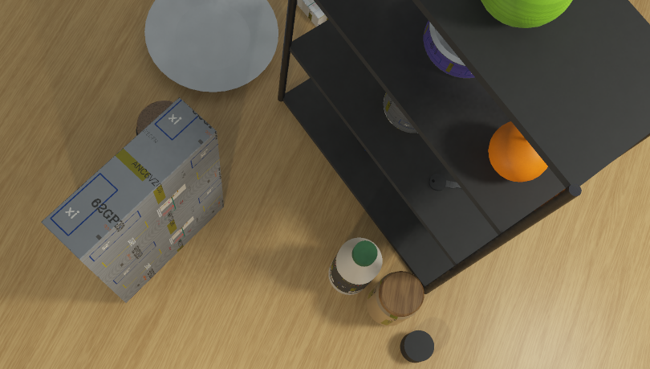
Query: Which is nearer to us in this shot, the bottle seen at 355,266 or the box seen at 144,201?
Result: The box.
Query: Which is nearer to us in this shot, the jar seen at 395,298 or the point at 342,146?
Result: The jar seen at 395,298.
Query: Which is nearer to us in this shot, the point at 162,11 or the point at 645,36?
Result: The point at 645,36.
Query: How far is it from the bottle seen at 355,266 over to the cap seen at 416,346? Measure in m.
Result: 0.164 m.
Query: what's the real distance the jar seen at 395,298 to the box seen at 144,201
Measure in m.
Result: 0.352 m.
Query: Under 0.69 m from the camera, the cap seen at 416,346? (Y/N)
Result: N.
